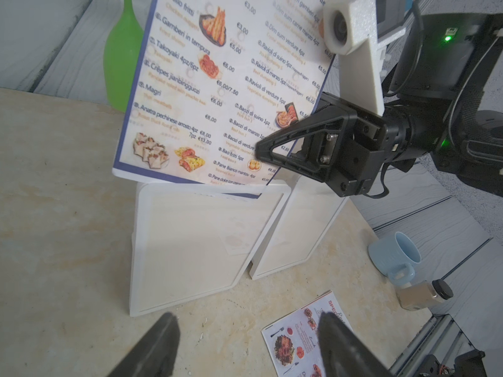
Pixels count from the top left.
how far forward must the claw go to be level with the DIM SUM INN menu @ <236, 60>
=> Close to 11.4 cm.
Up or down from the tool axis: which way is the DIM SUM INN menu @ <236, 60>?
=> Move up.
